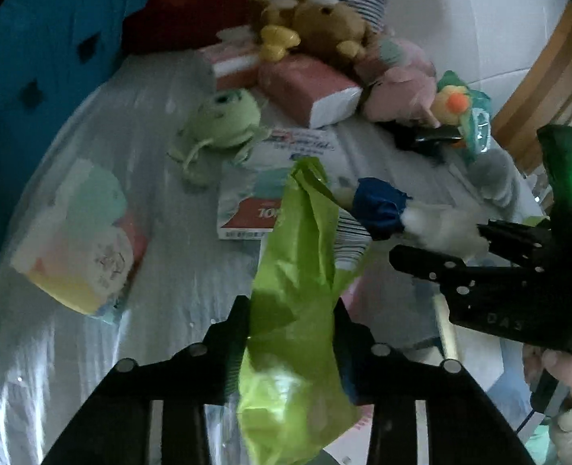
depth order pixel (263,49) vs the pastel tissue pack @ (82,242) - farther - pixel (263,49)
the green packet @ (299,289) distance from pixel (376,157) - 245 mm
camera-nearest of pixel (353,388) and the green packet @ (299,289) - pixel (353,388)
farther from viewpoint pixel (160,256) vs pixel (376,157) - pixel (376,157)
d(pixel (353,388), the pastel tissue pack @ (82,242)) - 136 mm
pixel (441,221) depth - 137 mm
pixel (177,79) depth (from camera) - 287 mm
